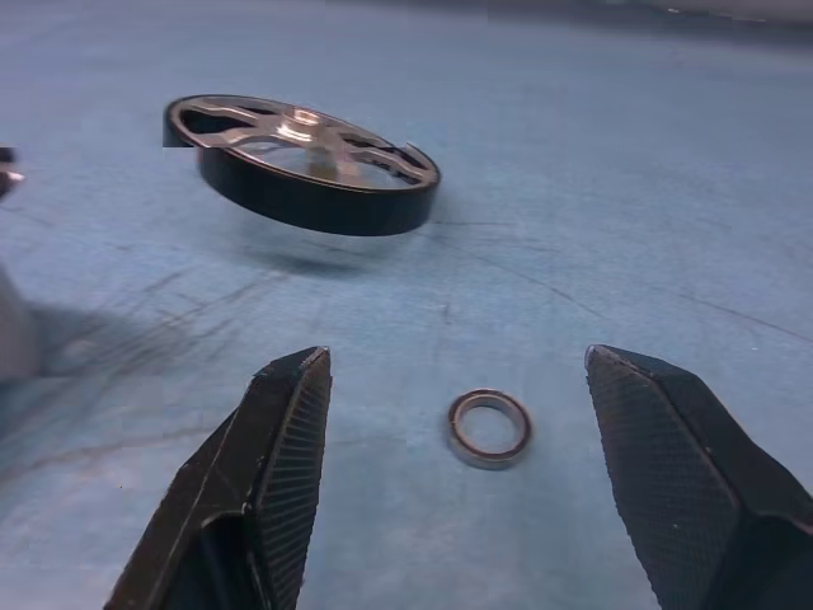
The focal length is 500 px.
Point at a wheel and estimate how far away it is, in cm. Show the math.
Position in the image: (249, 145)
Edges: (163, 124), (431, 208)
Span in pixels = √((431 - 163)² + (208 - 124)²) = 281 px
Physical span ≈ 8.9 cm
Distance = focal length · physical span / span in pixels = 500 · 8.9 / 281 = 15.8 cm
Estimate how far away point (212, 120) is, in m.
0.164
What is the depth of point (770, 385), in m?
0.152
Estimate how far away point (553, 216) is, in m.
0.211
